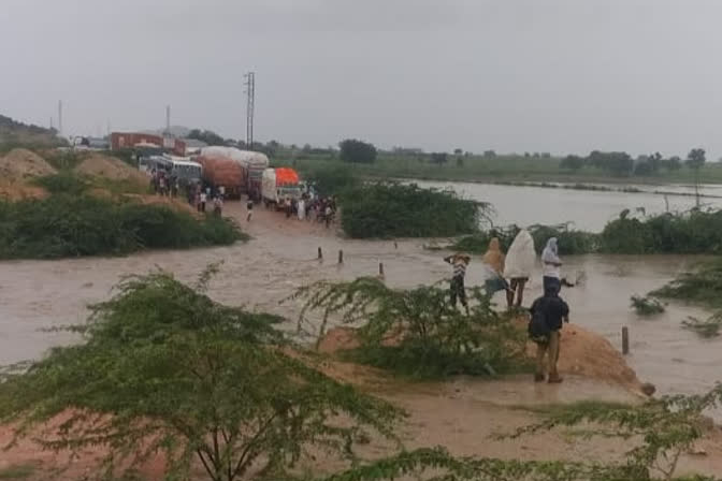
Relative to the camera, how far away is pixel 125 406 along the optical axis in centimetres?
629

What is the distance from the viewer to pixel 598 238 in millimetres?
36006

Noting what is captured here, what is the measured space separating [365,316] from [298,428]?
600cm

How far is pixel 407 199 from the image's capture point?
4169cm

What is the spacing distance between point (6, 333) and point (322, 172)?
40035mm

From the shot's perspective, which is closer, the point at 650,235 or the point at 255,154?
the point at 650,235

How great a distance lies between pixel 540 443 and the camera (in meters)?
9.04

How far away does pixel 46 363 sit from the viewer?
692cm

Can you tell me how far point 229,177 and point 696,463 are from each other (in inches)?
1609

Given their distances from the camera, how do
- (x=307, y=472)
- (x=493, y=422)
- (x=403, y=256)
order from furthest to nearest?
(x=403, y=256)
(x=493, y=422)
(x=307, y=472)

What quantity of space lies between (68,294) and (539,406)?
50.0ft

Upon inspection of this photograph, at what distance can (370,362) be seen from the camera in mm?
12693

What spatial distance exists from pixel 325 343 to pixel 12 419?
25.5ft

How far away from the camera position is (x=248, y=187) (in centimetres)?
4815

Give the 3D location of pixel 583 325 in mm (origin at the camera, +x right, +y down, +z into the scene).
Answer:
(4975, 1906, 19769)

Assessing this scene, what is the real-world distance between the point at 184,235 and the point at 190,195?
10212mm

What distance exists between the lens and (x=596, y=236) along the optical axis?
36.1m

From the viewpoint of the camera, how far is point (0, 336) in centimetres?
1693

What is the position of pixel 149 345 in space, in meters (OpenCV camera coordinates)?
(-1.55, 0.77, 6.51)

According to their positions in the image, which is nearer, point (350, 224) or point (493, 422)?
point (493, 422)

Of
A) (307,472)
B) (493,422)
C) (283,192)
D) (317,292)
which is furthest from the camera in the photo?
(283,192)

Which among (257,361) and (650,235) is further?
(650,235)

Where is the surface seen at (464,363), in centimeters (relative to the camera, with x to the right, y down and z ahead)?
(144, 171, 1229)
